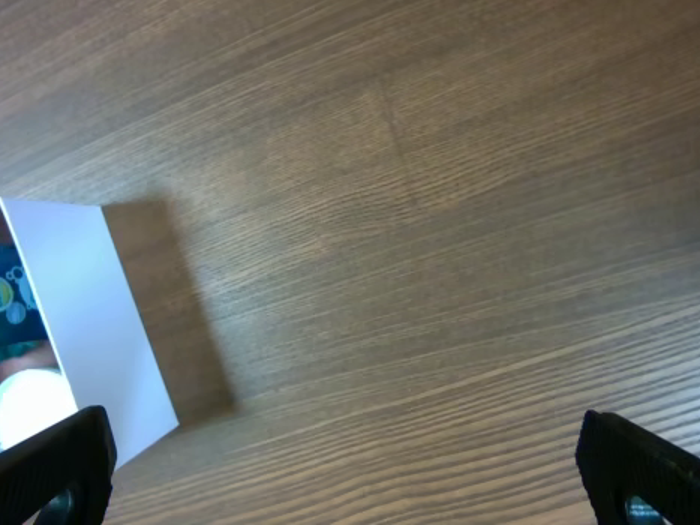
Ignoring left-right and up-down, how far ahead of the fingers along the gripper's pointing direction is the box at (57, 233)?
About 23.9 centimetres.
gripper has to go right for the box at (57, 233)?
Nope.
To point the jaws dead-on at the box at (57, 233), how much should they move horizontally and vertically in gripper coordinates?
Left 21.1 centimetres, down 5.6 centimetres.
